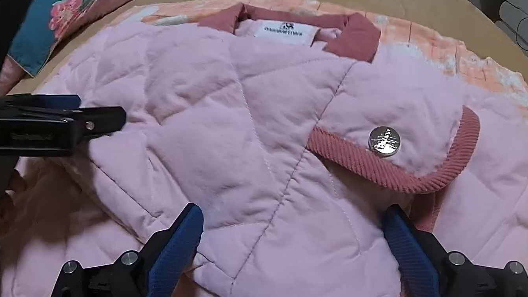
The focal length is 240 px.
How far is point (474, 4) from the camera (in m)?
1.624
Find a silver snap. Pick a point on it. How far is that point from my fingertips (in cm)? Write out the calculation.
Where the fingertips would meet: pixel (295, 211), depth ~ 12.9 cm
Silver snap: pixel (386, 141), depth ~ 10.0 cm
Forward = object depth - fingertip depth = 10.0 - 12.9 = -2.9 cm
Right of the fingertips ~ 4.0 cm
Down from the fingertips ~ -3.8 cm
Straight-line distance = sqrt(forward**2 + right**2 + down**2) = sqrt((-2.9)**2 + 4.0**2 + (-3.8)**2) = 6.2 cm
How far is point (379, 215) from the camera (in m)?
0.098
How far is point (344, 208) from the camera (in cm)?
9.6
